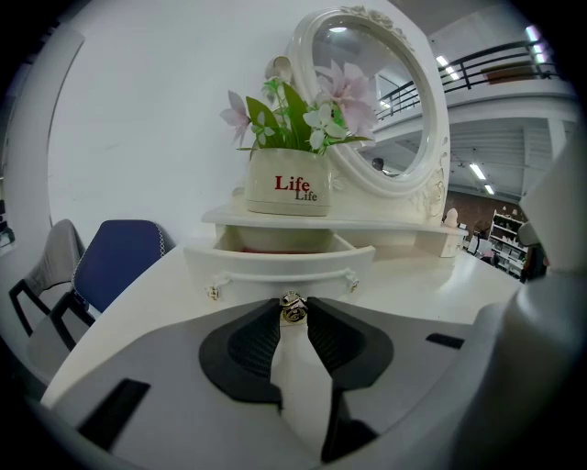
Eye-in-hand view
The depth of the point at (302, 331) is 12.4cm.
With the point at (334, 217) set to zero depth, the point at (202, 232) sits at 11.4cm.
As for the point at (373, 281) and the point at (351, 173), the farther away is the point at (351, 173).
